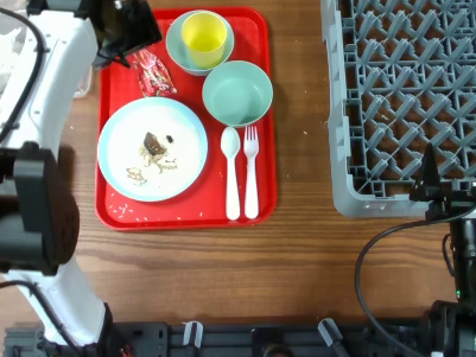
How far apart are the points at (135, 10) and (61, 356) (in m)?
0.468
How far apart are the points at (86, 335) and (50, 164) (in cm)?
28.8
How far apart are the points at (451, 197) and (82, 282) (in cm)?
46.1
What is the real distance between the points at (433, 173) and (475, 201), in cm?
6.0
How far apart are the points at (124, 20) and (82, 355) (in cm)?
43.0
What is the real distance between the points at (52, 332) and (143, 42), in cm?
39.4
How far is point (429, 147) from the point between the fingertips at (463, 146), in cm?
5.2
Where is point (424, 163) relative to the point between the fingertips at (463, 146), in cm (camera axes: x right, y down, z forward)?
-5.5, 2.3, -0.3
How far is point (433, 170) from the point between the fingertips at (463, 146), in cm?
7.3
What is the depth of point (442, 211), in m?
0.688
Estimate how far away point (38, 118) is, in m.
0.479
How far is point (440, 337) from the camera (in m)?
0.654
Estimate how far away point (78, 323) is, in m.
0.622
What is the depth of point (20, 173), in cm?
44.3
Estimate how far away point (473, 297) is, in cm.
65.4
